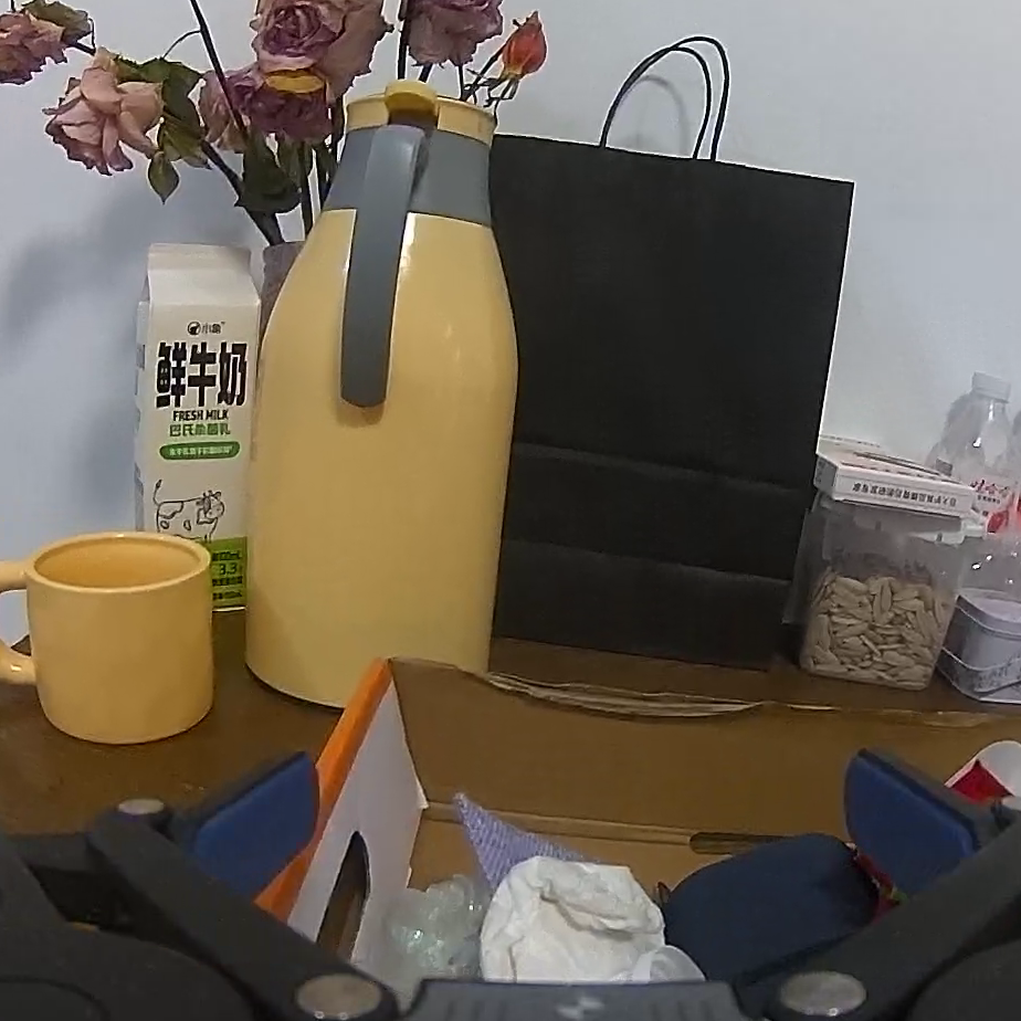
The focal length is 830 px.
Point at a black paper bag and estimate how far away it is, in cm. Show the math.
Pixel: (666, 412)
Opposite edges: (613, 652), (675, 156)
Size in pixels = √((675 − 613)² + (652 − 156)²) = 500 px
Actual size ≈ 33.1 cm
Depth = focal length × actual size ÷ size in pixels = 830 × 33.1 ÷ 500 = 54.9 cm
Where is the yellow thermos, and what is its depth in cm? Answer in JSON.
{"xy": [390, 412], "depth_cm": 37.3}
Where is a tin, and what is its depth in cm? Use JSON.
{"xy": [1020, 661], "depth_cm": 53.1}
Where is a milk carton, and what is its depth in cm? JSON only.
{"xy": [197, 423], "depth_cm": 46.7}
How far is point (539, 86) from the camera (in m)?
0.567
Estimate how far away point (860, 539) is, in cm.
52.5
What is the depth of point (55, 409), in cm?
63.7
